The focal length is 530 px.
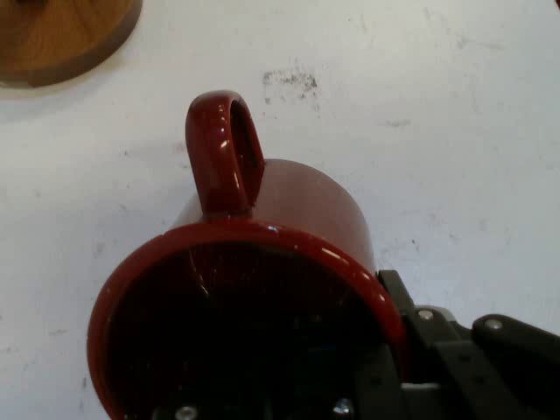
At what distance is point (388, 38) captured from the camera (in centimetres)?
34.4

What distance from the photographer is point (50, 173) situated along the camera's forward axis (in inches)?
12.61

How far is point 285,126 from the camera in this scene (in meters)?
0.323

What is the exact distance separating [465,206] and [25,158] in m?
0.261

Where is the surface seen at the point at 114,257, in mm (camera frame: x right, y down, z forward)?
(-92, 27, 296)

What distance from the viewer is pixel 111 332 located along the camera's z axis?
14.3cm

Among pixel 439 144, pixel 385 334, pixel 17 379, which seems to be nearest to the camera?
pixel 385 334

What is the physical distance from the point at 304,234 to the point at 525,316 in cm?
19.1

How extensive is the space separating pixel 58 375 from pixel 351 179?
0.188 meters

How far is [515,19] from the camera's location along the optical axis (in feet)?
1.128

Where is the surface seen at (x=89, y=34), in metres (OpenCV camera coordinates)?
(-0.123, -0.113, 0.345)

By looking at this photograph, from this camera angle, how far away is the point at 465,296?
0.275 metres

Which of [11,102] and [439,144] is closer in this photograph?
[439,144]

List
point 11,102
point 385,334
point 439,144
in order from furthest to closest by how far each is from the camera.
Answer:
point 11,102, point 439,144, point 385,334

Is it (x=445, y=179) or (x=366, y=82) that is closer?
(x=445, y=179)

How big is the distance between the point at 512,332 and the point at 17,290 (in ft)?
0.848

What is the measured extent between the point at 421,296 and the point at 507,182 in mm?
84

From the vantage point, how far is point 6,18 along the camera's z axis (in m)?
0.353

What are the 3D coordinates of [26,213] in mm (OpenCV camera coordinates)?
(-147, 2, 311)

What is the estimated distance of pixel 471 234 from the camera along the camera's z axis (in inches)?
11.34

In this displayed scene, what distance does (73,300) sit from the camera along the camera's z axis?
0.944ft

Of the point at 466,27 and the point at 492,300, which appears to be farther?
the point at 466,27

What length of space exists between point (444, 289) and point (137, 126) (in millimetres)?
204
